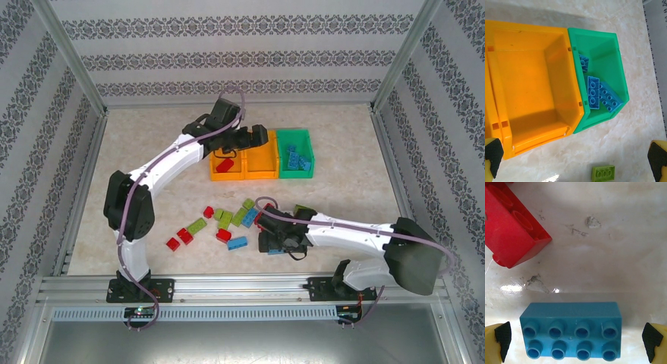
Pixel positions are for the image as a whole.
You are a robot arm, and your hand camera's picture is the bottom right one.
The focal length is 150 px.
**For the fingertips to meet the blue brick located at 570,331, what sideways, vertical and forward/back shift is required?**
0.3 centimetres to the left, 0.1 centimetres down and 0.1 centimetres forward

